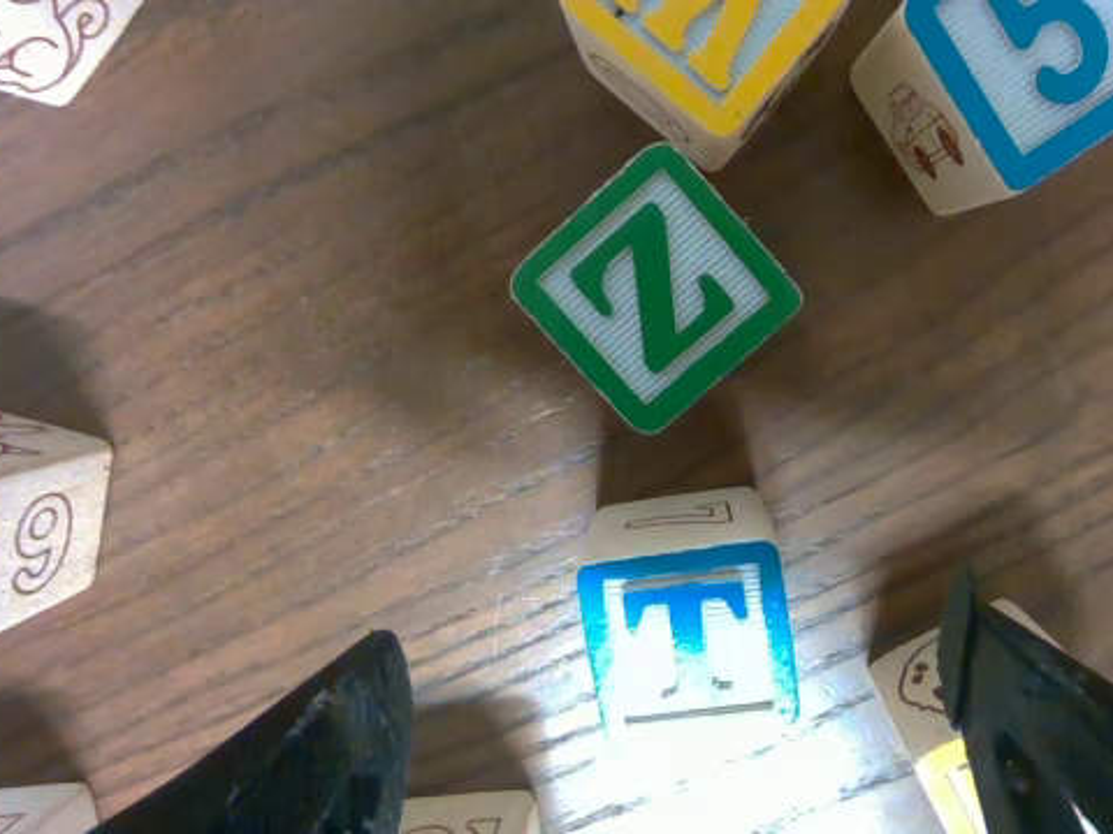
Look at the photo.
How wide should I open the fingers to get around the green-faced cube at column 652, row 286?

0.030 meters

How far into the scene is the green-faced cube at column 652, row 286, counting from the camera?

0.102 meters

